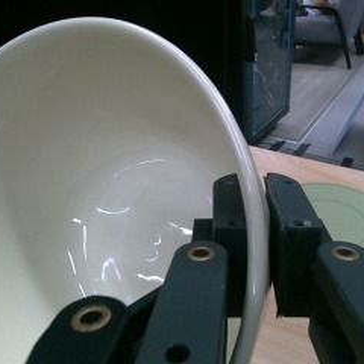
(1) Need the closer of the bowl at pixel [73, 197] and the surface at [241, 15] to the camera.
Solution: the bowl at pixel [73, 197]
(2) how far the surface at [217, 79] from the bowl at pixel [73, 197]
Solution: around 131.2 cm
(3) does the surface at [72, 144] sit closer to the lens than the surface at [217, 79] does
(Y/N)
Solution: Y
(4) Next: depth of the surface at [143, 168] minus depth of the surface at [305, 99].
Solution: around -208.7 cm
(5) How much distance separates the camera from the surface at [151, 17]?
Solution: around 119.2 cm
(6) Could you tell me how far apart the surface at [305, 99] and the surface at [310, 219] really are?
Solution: around 242.3 cm
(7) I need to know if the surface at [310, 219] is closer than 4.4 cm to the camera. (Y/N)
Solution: N
